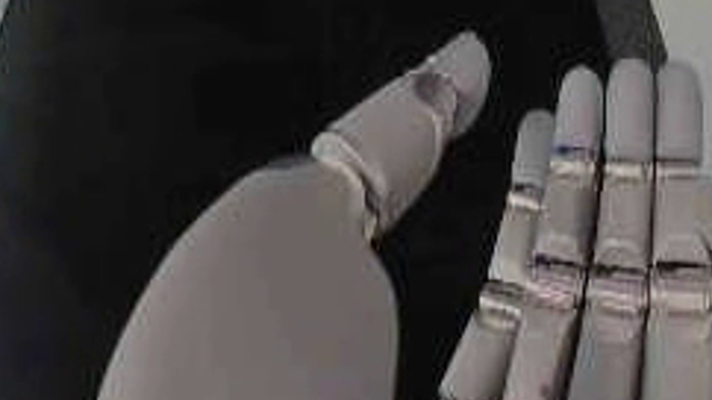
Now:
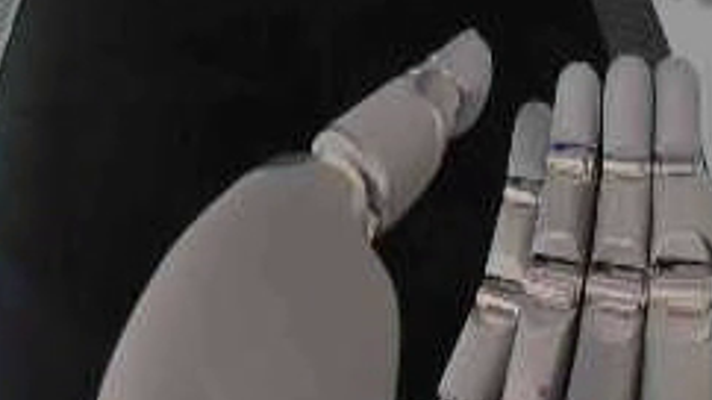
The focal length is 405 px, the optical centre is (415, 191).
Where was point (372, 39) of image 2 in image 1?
[372, 8]
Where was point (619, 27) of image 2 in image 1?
[613, 6]
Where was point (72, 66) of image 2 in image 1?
[72, 29]
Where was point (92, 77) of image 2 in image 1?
[93, 40]
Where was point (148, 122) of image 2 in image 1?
[149, 84]
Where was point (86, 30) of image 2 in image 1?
out of view
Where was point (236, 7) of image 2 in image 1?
out of view
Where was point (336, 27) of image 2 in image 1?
out of view
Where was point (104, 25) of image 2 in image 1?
out of view
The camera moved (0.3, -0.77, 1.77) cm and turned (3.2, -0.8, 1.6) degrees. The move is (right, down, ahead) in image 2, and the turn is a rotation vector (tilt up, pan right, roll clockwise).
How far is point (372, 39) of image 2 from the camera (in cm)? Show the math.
In image 1: (372, 8)
Lens distortion: too large to triangulate
Depth by eye ~ 73.1 cm
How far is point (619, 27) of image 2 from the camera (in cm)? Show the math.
In image 1: (613, 6)
Lens distortion: too large to triangulate
Depth by eye ~ 40.7 cm
